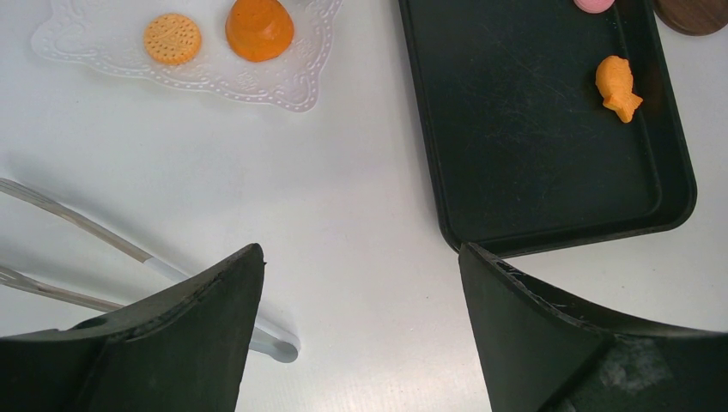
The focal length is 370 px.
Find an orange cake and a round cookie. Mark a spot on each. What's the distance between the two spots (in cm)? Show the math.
Orange cake: pixel (259, 27), depth ≈ 32.1 cm
Round cookie: pixel (172, 39), depth ≈ 32.6 cm
Difference in the image plane ≈ 8.0 cm
Depth difference = 32.6 - 32.1 = 0.5 cm
Total distance = √(difference in the image plane² + depth difference²) = √(8.0² + 0.5²) = 8.0 cm
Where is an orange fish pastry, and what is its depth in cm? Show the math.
Position in the image: (618, 86)
Opposite edges: (606, 57), (629, 121)
Size in the image = √((629 - 606)² + (121 - 57)²) = 68 px
Real size ≈ 6.5 cm
Depth = focal length · real size / size in the image = 370 · 6.5 / 68 = 35.4 cm
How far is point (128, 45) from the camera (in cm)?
32.9
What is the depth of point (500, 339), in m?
0.11
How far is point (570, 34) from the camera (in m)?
0.37
